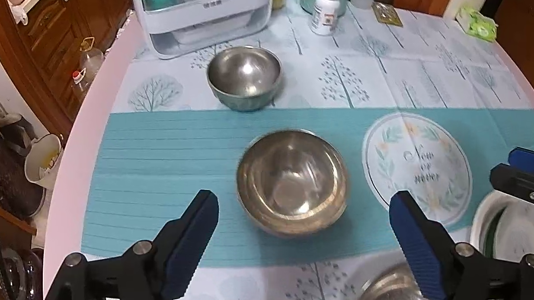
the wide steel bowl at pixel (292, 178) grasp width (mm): 119
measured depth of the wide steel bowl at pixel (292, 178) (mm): 312
